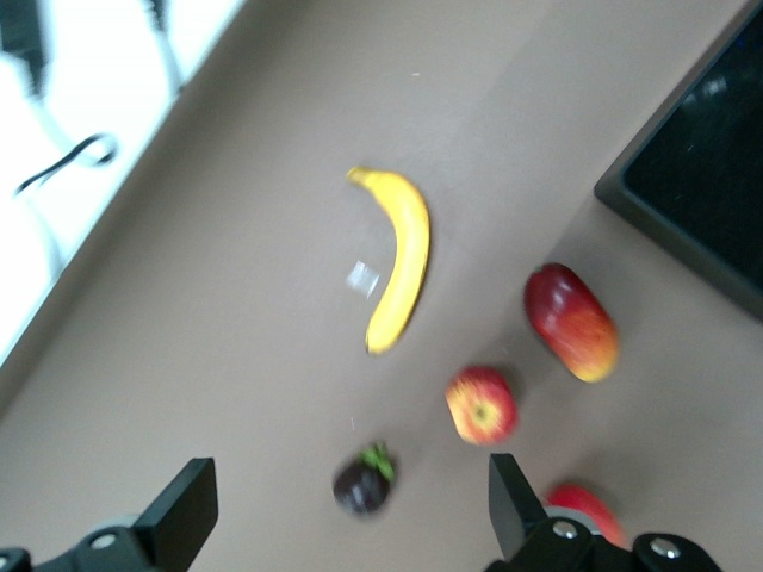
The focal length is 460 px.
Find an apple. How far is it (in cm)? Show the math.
Location: (478, 396)
Opposite edges: (452, 415), (511, 394)
Size in pixels = √((511 - 452)² + (415 - 394)²) = 63 px
Actual size ≈ 6.0 cm
Depth = focal length × actual size / size in pixels = 460 × 6.0 / 63 = 43.8 cm
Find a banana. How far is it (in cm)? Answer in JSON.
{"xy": [394, 191], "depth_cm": 45.7}
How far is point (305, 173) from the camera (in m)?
0.489
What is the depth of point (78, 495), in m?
0.566
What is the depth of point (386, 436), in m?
0.511
